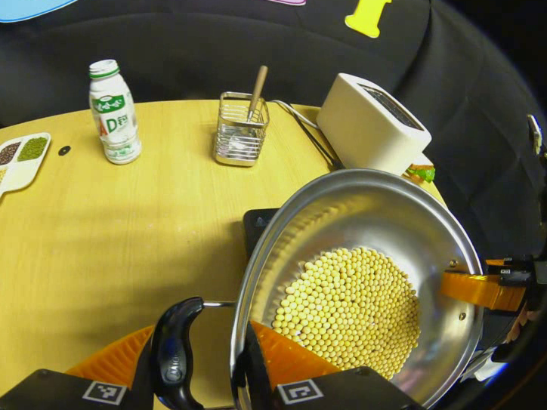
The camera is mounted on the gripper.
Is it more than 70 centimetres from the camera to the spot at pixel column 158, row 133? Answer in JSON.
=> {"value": false}
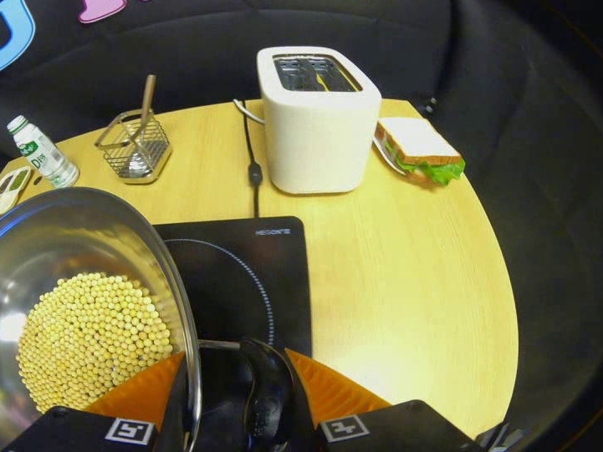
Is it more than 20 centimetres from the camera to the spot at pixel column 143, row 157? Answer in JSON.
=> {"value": true}
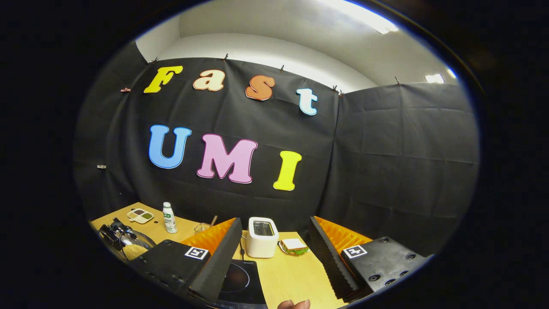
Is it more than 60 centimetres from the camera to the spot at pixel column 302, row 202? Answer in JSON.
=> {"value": true}
